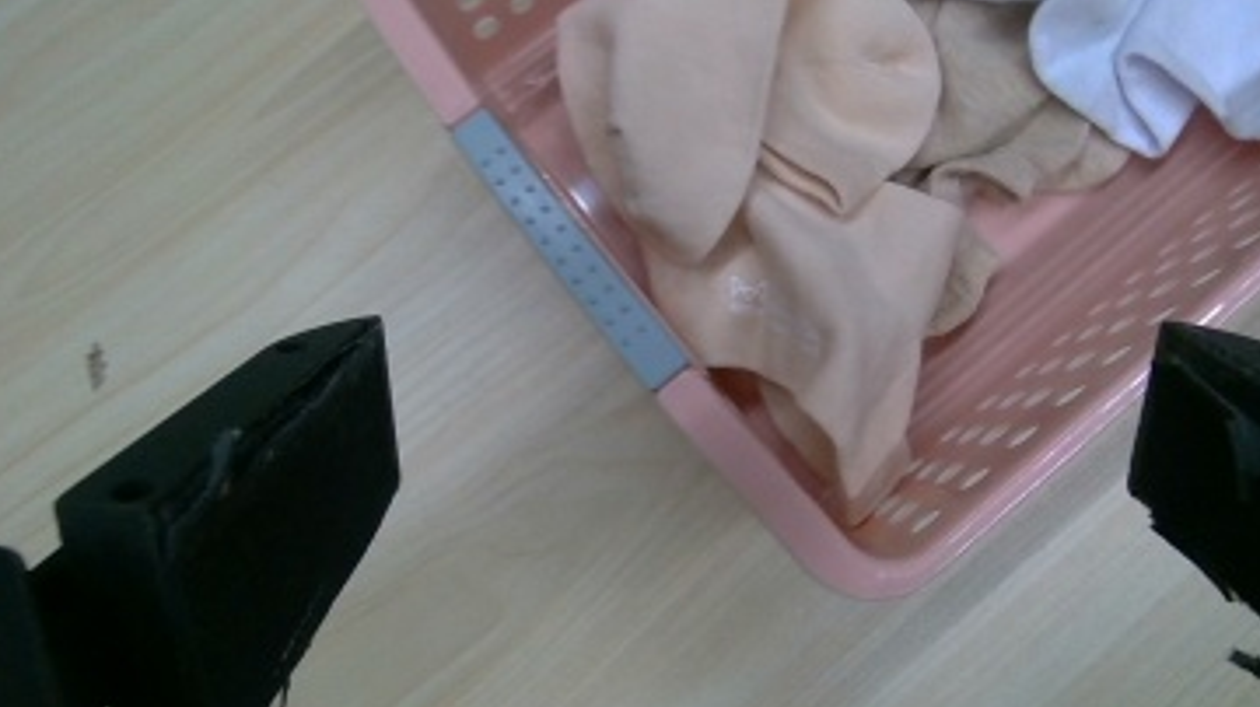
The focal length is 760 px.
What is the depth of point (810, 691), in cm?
23.0
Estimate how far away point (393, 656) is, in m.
0.23
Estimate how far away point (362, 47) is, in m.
0.28
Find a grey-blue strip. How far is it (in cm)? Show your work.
Pixel: (635, 330)
Endpoints: (466, 119), (671, 376)
Apparent span = √((671 - 466)² + (376 - 119)²) = 329 px
True span ≈ 7.8 cm
Depth = focal length × true span / apparent span = 760 × 7.8 / 329 = 18.0 cm
